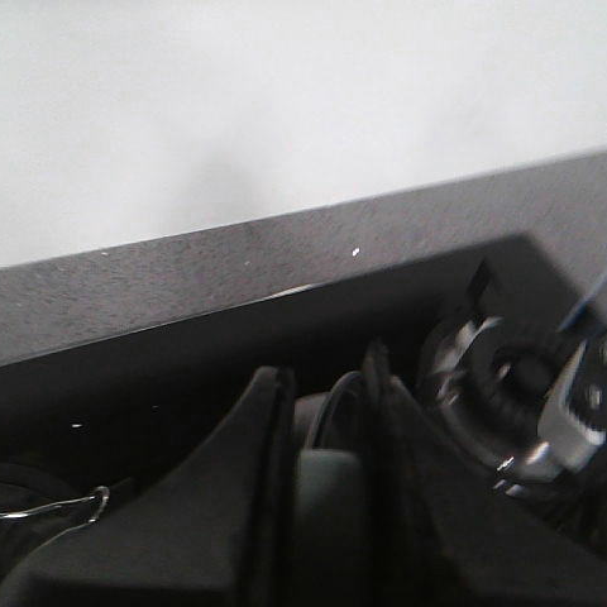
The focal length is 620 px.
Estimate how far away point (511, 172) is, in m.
0.767
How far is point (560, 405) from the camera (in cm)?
28.5
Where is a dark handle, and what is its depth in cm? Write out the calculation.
Position in the image: (333, 507)
Edges: (292, 527), (368, 527)
Size in the image = 368 - 292 = 76 px
Physical size ≈ 1.1 cm
Distance = focal length · physical size / size in the image = 620 · 1.1 / 76 = 9.0 cm
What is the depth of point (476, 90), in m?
0.628
